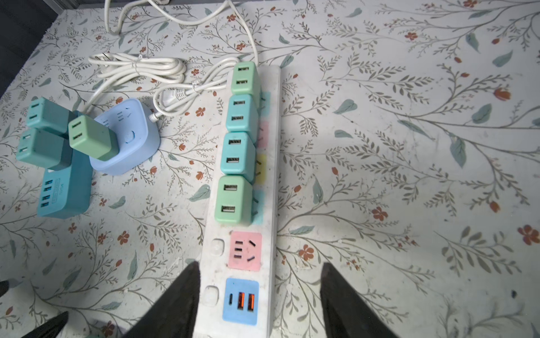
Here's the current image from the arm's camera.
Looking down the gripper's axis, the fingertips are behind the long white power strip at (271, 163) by 136 millimeters.
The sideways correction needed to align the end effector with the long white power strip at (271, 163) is 16 millimeters right.
